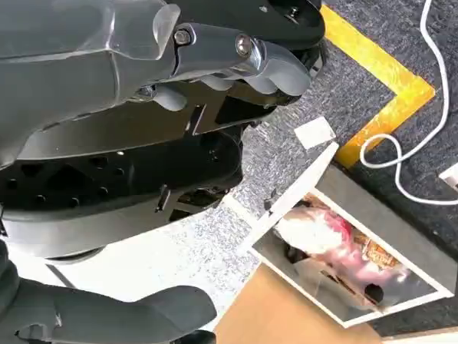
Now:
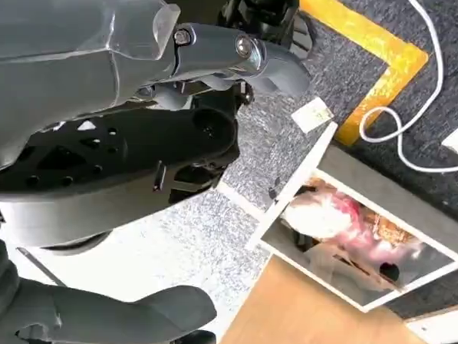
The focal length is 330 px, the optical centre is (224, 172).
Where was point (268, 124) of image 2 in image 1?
[270, 135]
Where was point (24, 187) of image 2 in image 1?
[31, 206]
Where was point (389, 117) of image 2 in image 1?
[390, 145]
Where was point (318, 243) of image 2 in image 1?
[307, 257]
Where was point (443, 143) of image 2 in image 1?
[440, 176]
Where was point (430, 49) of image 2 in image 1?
[438, 85]
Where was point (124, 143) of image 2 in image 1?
[131, 165]
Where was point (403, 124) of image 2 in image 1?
[403, 153]
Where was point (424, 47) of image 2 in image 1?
[432, 82]
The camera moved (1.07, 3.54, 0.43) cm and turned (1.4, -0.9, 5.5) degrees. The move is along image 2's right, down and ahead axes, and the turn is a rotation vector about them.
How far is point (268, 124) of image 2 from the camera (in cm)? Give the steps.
In image 1: (270, 135)
Lens distortion: small
With the camera's turn undone = (270, 135) rotated by (-1.4, 0.9, -5.5) degrees = (272, 139)
Shift in y = 139 - 124 = 15 px
Pixels from centre = 139 - 172 = -33 px
Depth = (focal length × move down - pixels from centre × move ahead) / shift = (330 × 3.54 - (-33) × 0.43) / 15 = (1168.2 - (-14.19)) / 15 = 1182.39 / 15 = 78.8 cm
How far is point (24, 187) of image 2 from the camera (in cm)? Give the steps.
In image 1: (31, 206)
Lens distortion: small
With the camera's turn undone = (31, 206) rotated by (-1.4, 0.9, -5.5) degrees = (42, 232)
Shift in y = 232 - 187 = 45 px
Pixels from centre = 232 - 172 = 60 px
Depth = (focal length × move down - pixels from centre × move ahead) / shift = (330 × 3.54 - 60 × 0.43) / 45 = (1168.2 - 25.8) / 45 = 1142.4 / 45 = 25.4 cm
